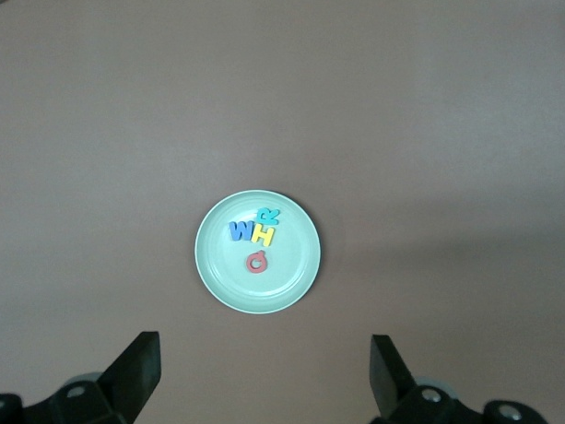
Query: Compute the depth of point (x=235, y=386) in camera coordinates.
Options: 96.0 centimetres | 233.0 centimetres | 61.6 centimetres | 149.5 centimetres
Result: 61.6 centimetres
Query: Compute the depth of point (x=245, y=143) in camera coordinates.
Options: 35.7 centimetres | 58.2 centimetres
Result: 58.2 centimetres
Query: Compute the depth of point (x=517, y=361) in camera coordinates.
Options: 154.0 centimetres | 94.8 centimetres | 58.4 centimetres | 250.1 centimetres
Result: 58.4 centimetres
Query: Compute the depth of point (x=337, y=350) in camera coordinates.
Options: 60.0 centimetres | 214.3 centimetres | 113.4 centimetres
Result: 60.0 centimetres
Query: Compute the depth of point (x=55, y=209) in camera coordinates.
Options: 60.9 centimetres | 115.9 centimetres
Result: 60.9 centimetres
